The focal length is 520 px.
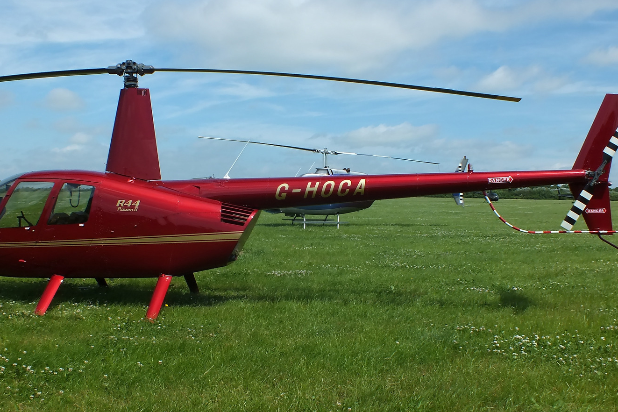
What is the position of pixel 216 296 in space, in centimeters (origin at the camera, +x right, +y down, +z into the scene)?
(-168, 165, 956)

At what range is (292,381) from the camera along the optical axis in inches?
209

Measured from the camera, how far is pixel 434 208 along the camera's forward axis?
5419 centimetres

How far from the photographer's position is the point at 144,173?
8403 millimetres

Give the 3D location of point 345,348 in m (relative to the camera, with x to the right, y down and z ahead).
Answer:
(0.44, 1.71, 6.34)

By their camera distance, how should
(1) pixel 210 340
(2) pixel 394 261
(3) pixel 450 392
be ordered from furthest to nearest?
(2) pixel 394 261 → (1) pixel 210 340 → (3) pixel 450 392

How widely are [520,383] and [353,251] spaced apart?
10777 mm

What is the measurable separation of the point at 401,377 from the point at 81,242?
516 cm

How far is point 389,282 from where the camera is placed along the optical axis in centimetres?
1101

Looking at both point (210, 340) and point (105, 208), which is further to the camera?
point (105, 208)

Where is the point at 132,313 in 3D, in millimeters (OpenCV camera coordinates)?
(-2637, 1605, 7814)

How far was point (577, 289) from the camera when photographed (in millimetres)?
10460

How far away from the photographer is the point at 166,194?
8.12 meters

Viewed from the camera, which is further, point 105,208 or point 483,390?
point 105,208

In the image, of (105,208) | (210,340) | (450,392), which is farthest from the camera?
(105,208)

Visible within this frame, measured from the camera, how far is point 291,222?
2878cm

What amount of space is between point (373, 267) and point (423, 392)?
7.86 m

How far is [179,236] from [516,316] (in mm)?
5341

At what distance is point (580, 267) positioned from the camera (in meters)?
13.4

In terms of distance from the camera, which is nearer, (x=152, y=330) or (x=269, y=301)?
(x=152, y=330)

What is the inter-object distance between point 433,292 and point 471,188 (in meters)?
2.30

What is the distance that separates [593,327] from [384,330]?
2962 mm

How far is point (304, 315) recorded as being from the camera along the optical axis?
8.08 m
